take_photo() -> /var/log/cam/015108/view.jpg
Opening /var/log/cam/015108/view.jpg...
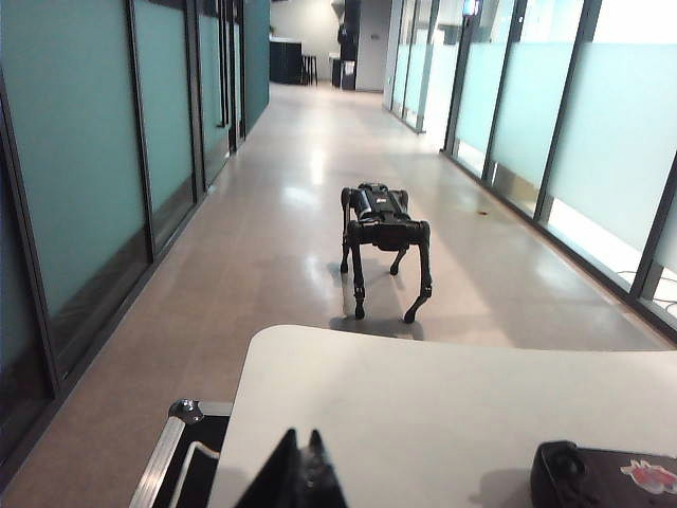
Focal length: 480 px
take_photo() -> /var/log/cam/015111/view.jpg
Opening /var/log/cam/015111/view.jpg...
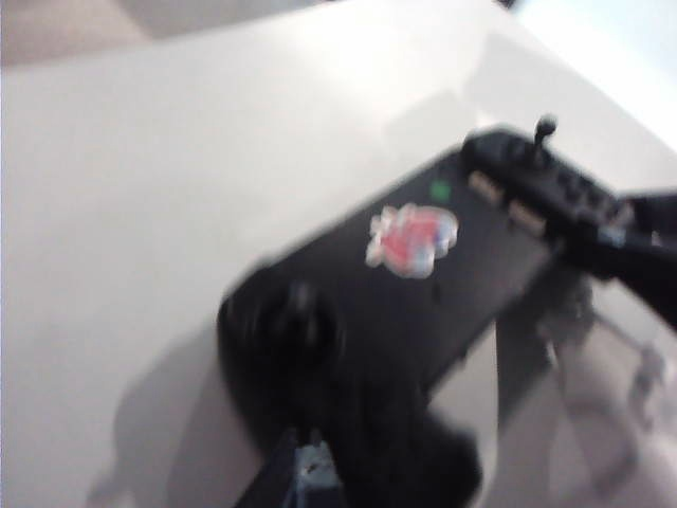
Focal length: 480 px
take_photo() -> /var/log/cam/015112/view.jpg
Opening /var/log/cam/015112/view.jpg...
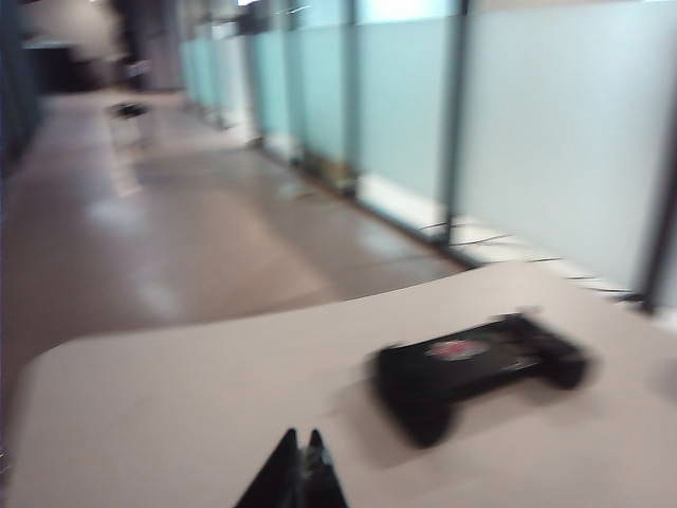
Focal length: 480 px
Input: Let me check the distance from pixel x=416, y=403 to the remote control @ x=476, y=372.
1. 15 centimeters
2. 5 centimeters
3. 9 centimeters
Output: 3
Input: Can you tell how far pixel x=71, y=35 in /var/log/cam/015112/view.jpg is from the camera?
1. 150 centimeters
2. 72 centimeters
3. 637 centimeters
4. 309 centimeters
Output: 3
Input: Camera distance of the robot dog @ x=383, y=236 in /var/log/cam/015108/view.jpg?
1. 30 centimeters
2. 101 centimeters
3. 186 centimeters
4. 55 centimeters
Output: 3
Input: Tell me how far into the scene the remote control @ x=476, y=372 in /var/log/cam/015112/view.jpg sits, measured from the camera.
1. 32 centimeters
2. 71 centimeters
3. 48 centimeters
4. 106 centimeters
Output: 3
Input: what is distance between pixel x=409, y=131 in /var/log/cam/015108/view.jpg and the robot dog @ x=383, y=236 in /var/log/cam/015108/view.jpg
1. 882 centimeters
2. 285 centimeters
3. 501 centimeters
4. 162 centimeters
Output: 3
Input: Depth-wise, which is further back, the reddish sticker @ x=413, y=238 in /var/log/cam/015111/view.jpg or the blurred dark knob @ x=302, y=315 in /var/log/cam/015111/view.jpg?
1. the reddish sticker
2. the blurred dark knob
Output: 1
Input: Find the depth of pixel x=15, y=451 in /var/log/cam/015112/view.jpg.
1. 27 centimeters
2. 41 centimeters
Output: 2
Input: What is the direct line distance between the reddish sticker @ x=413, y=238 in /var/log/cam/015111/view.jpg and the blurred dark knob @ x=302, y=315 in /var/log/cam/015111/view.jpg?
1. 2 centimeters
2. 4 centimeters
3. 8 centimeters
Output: 3
